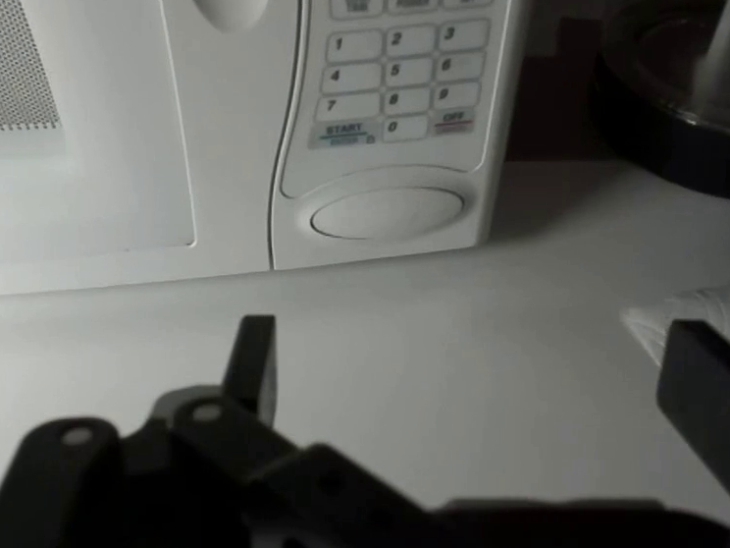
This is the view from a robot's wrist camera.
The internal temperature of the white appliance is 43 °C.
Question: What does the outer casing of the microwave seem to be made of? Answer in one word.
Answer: Plastic

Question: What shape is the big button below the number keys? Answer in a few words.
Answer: A wide oval

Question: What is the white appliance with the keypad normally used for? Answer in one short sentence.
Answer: It is used for heating or cooking food.

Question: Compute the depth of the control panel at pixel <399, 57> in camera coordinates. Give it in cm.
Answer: 25.0

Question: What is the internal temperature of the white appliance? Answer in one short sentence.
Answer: Its internal temperature is 43 °C.

